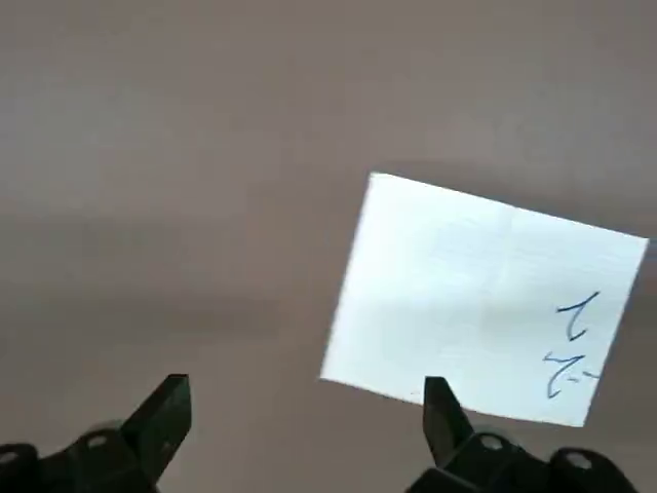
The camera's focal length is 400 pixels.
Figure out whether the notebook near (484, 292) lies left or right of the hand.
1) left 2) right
2

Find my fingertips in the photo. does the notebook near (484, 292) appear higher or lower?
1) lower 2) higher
2

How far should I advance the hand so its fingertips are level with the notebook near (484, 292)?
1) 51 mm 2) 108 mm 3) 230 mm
3

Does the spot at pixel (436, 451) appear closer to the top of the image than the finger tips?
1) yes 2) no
2

